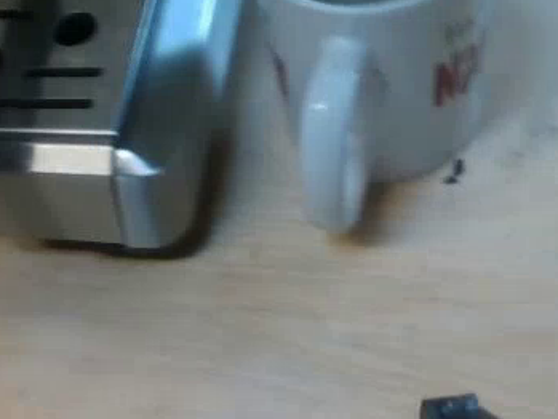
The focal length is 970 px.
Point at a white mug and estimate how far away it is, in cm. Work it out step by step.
Location: (374, 21)
Endpoints: (271, 51), (483, 51)
Apparent span = 483 - 271 = 212 px
Real span ≈ 7.6 cm
Distance = focal length · real span / apparent span = 970 · 7.6 / 212 = 34.8 cm
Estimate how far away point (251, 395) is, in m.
0.362
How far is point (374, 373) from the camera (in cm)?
35.6
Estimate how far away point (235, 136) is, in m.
0.426
